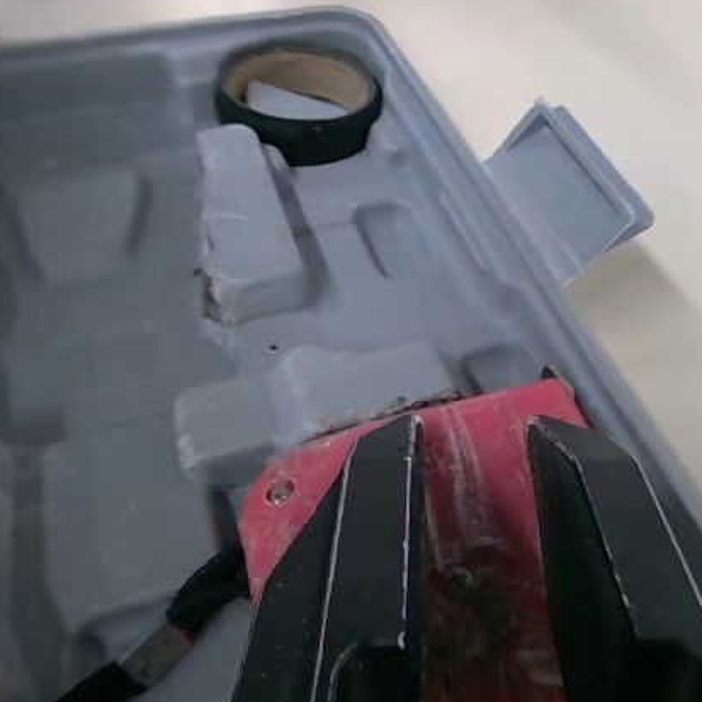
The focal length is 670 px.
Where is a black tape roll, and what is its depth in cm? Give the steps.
Position in the image: (327, 73)
Opposite edges: (216, 104), (381, 104)
Apparent size = 381 - 216 = 165 px
Actual size ≈ 4.1 cm
Depth = focal length × actual size / apparent size = 670 × 4.1 / 165 = 16.6 cm
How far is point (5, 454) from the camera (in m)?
0.115
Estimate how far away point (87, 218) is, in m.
0.152
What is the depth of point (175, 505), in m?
0.114
